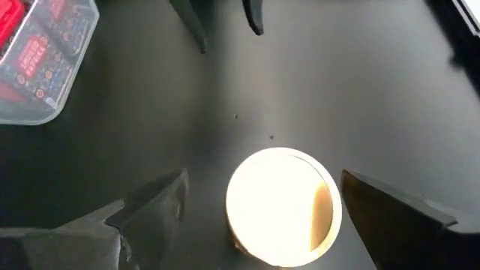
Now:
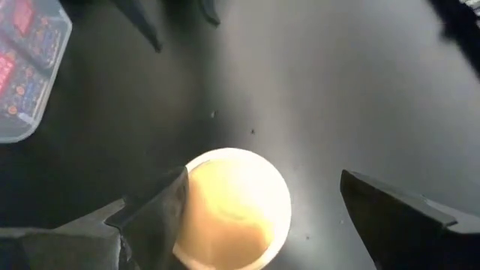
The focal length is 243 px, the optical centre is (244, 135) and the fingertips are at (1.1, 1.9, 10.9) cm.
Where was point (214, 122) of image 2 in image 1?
[230, 126]
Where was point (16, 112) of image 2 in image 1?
[43, 96]
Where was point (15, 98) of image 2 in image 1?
[43, 82]
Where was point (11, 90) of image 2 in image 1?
[41, 74]
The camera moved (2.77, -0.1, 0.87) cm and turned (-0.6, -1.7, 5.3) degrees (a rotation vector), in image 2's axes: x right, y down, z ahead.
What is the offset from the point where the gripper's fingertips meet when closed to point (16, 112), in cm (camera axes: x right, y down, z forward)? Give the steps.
Same point in image 1: (43, 96)
Lens distortion: small
Without the rotation = (43, 96) rotated by (0.6, 1.7, -5.3) degrees = (52, 112)
Disparity in x = 52 - 16 = 36 px
Pixels from centre = 52 - 244 = -192 px
Depth = (focal length * move right - pixels from centre * move ahead) / disparity = (243 * 2.77 - (-192) * 0.87) / 36 = (673.11 - (-167.04)) / 36 = 840.15 / 36 = 23.3 cm
Right of the camera ~ -22.1 cm
Down from the camera ~ -2.2 cm
Offset = (right, down, depth) - fingertips = (-22.1, -2.2, 23.3) - (1.1, 1.9, 10.9) = (-23.2, -4.1, 12.4) cm
Between the fingers? no
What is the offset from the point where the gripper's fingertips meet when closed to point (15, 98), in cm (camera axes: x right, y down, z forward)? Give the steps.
Same point in image 1: (43, 82)
Lens distortion: small
Without the rotation = (43, 82) rotated by (0.6, 1.7, -5.3) degrees = (50, 99)
Disparity in x = 50 - 15 = 35 px
Pixels from centre = 50 - 244 = -194 px
Depth = (focal length * move right - pixels from centre * move ahead) / disparity = (243 * 2.77 - (-194) * 0.87) / 35 = (673.11 - (-168.78)) / 35 = 841.89 / 35 = 24.1 cm
Right of the camera ~ -23.0 cm
Down from the camera ~ -3.7 cm
Offset = (right, down, depth) - fingertips = (-23.0, -3.7, 24.1) - (1.1, 1.9, 10.9) = (-24.1, -5.6, 13.2) cm
Between the fingers? no
